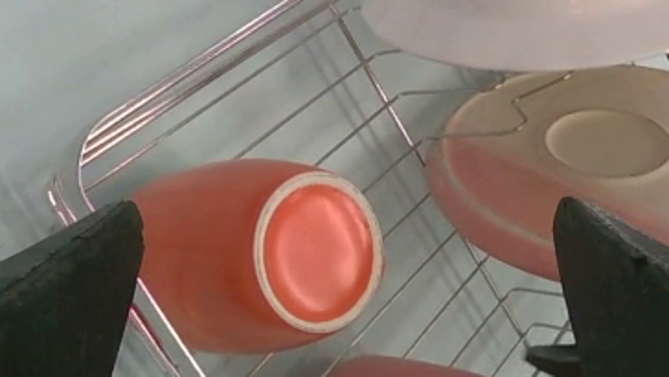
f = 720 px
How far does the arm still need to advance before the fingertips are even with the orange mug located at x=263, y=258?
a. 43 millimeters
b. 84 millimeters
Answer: a
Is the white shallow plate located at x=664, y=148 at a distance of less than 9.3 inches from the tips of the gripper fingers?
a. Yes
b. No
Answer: b
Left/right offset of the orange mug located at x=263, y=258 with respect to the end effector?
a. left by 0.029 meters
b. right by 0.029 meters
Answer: a
